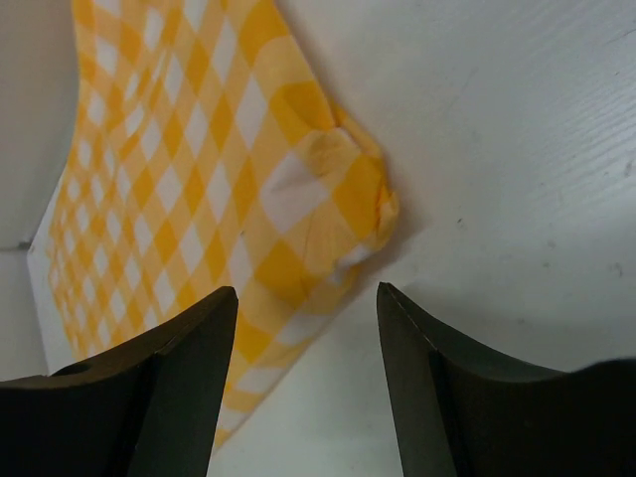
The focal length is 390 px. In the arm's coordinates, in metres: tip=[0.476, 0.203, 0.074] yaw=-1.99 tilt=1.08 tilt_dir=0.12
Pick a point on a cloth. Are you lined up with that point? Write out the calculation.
Cloth: at (215, 173)
Going straight down, the gripper lands at: (344, 286)
Error right in the picture ~ -0.089 m
Error up in the picture ~ 0.057 m
Picture right, in the arm's axes = (cos(yaw), sin(yaw)) = (cos(-1.99), sin(-1.99)) = (-0.407, -0.913)
Picture up, in the arm's axes = (-sin(yaw), cos(yaw)) = (0.913, -0.407)
Move = error right * picture right + error up * picture up = -0.089 * (-0.407, -0.913) + 0.057 * (0.913, -0.407) = (0.088, 0.058) m
Goal = tip + move = (0.476, 0.203) + (0.088, 0.058) = (0.564, 0.261) m
Distance to move = sqrt(0.088**2 + 0.058**2) = 0.105 m
Lined up (within 0.02 m)? 0.105 >= 0.02, so no
